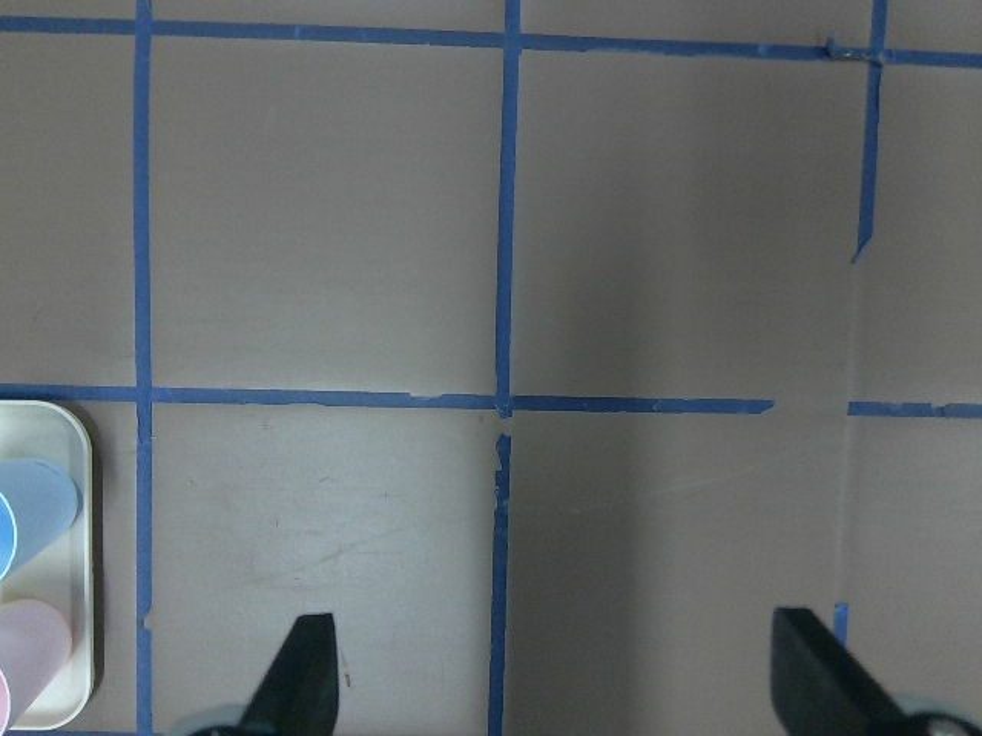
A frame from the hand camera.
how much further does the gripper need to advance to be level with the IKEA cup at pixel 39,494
26 centimeters
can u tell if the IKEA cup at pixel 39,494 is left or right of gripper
left
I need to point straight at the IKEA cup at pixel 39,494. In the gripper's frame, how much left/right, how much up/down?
29 centimeters to the left and 5 centimeters down
